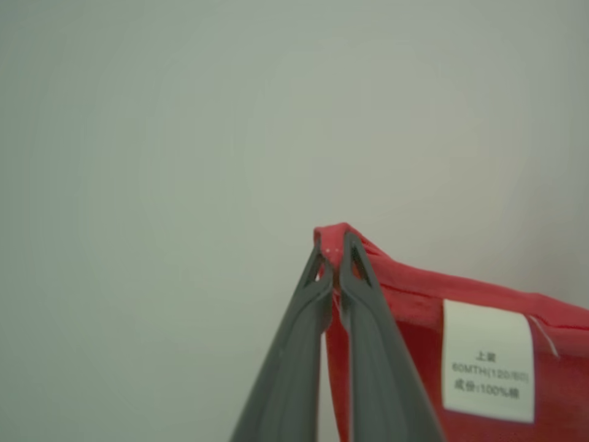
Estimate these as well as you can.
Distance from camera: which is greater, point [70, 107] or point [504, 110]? Point [504, 110]
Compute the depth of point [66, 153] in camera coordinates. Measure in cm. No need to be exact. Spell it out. Twenty-four centimetres
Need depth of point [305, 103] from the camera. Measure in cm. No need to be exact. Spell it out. Twenty-seven centimetres
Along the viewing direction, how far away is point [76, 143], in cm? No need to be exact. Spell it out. Twenty-four centimetres
